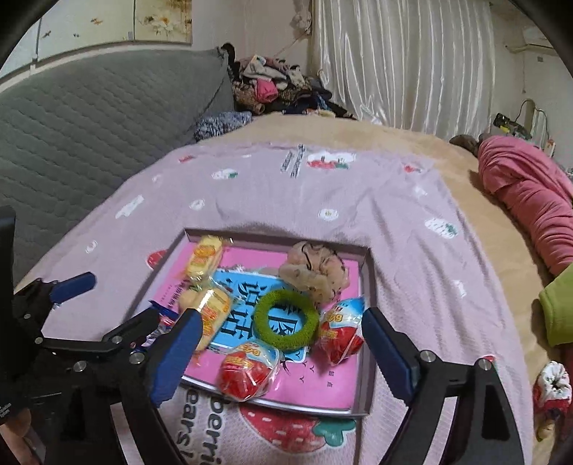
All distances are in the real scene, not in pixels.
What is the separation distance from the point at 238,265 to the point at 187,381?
186mm

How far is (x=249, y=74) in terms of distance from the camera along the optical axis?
145.4 cm

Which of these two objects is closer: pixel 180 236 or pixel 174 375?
pixel 174 375

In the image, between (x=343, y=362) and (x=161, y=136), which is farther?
(x=161, y=136)

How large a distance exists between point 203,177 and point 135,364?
0.571m

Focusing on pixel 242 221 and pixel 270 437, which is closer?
pixel 270 437

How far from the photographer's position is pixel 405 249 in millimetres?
336

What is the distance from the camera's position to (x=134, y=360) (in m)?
0.061

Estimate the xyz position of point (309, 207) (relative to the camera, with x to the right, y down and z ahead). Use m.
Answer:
(0.043, -0.049, 0.429)

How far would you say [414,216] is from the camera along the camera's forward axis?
1.328 ft

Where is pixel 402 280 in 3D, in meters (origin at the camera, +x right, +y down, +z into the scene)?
(0.167, 0.067, 0.288)

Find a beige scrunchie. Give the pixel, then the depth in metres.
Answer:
[315,273], 0.245 metres

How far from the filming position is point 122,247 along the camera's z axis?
0.364m

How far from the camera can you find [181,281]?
1.007 feet

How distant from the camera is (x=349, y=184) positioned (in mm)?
502

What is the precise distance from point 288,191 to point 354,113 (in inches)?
76.84

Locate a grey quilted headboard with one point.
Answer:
[84,121]

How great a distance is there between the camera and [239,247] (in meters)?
0.356

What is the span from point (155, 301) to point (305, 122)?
47.61 inches

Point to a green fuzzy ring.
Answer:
(287, 319)
